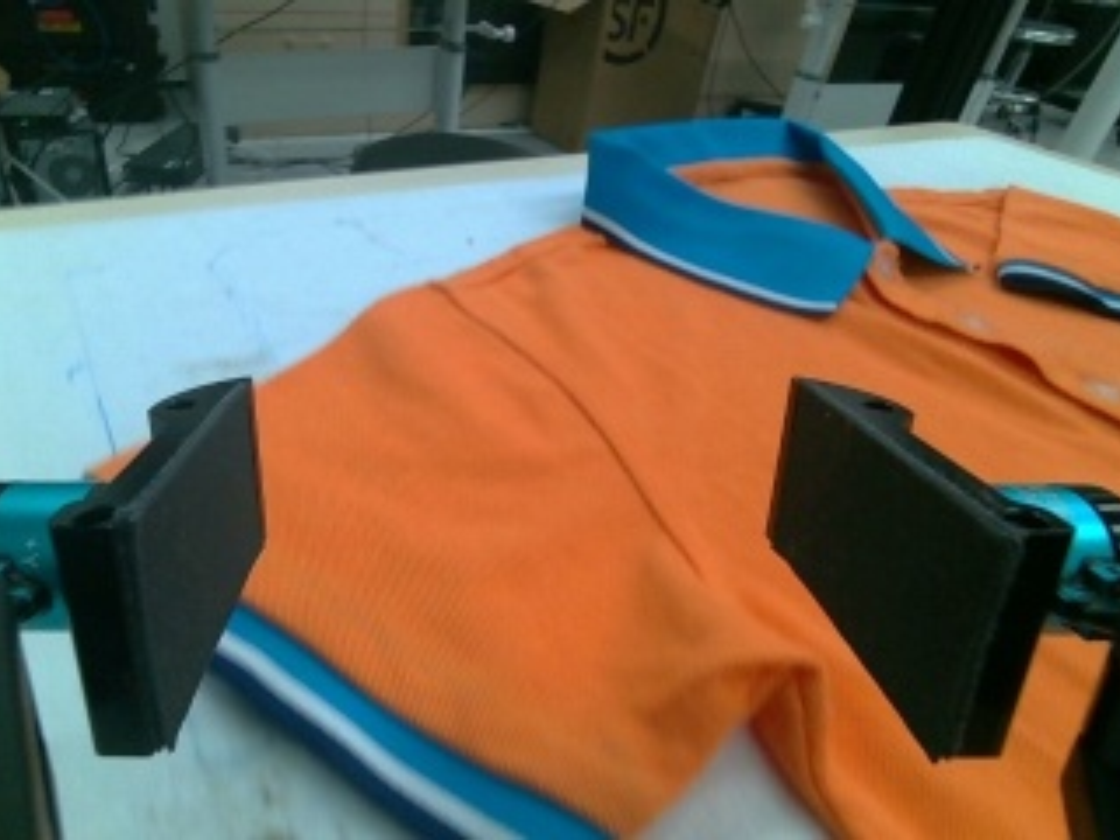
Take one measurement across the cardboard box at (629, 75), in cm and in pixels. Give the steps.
Real span ≈ 53.5 cm
Endpoints: (540, 75), (701, 75)
Span in the image = 701 - 540 = 161 px
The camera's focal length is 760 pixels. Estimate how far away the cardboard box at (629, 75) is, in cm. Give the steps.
Depth = focal length * real span / span in the image = 760 * 53.5 / 161 = 252.5 cm
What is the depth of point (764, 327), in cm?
29.4
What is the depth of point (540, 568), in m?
0.184
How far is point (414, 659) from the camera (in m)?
0.157
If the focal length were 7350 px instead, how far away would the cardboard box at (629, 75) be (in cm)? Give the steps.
Depth = focal length * real span / span in the image = 7350 * 53.5 / 161 = 2442.4 cm
